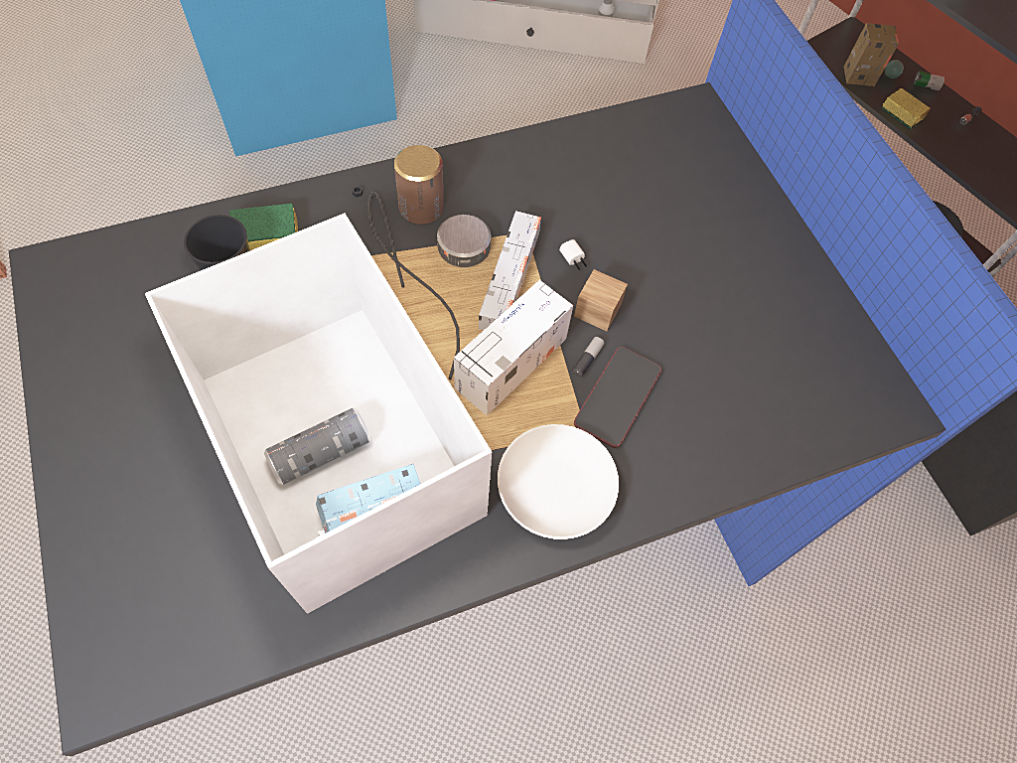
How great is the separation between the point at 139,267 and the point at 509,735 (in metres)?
1.272

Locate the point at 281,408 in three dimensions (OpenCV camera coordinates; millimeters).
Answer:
(-322, 39, 1114)

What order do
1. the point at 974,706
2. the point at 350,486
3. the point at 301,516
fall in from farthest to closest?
the point at 974,706
the point at 301,516
the point at 350,486

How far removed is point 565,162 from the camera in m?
1.365

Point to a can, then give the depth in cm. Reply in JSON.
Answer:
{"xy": [317, 446], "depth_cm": 103.5}

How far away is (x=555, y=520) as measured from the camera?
1.056m

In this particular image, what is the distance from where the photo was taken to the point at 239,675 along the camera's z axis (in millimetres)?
951

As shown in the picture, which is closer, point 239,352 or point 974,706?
point 239,352

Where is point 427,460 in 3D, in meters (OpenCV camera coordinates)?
(-0.112, 0.109, 1.088)

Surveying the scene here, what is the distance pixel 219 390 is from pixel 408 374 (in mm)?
278

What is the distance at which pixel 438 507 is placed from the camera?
920mm

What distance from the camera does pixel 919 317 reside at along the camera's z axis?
44.93 inches

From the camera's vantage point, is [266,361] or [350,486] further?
[266,361]

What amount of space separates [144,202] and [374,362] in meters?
1.682

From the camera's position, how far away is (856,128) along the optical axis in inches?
45.24

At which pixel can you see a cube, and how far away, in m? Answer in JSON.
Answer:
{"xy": [600, 300], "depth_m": 1.165}

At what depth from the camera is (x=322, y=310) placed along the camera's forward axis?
1.144m

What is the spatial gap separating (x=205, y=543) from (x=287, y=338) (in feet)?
1.026

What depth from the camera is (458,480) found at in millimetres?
881
